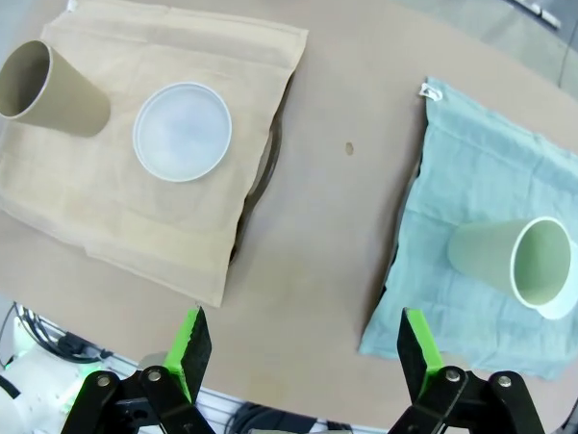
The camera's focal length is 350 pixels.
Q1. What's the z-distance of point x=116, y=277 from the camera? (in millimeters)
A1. 423

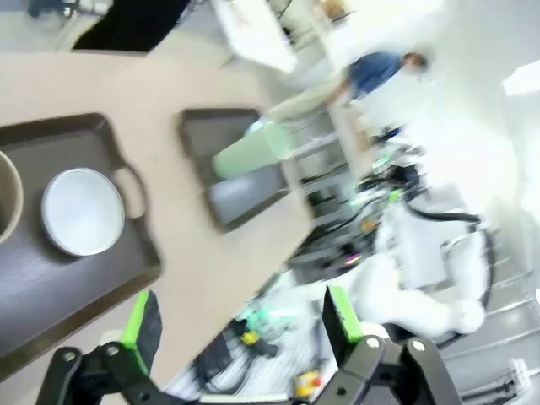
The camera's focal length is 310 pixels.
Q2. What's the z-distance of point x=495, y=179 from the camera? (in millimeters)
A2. 3465

